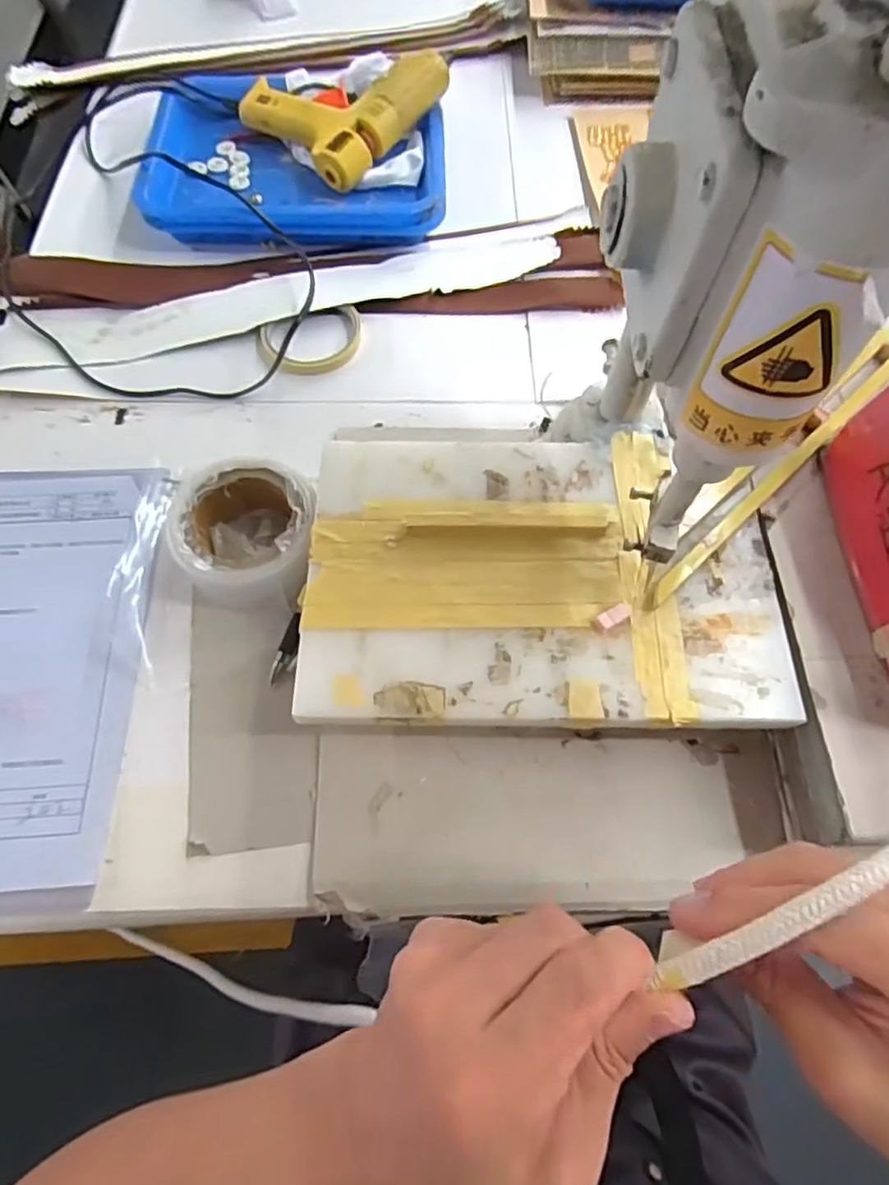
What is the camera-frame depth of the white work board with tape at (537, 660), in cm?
41.6
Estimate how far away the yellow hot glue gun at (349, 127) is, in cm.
64.3
